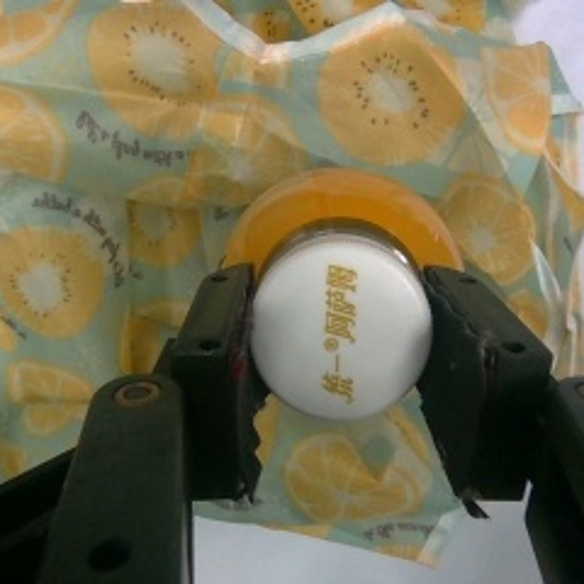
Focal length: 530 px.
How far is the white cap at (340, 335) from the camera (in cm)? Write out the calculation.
Actual span: about 3.3 cm
Edges: (340, 234), (340, 417)
Span in pixels = 417 - 234 = 183 px
Depth = focal length * actual span / span in pixels = 530 * 3.3 / 183 = 9.6 cm
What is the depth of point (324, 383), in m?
0.095
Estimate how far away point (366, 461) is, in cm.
18.4
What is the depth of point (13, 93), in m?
0.169
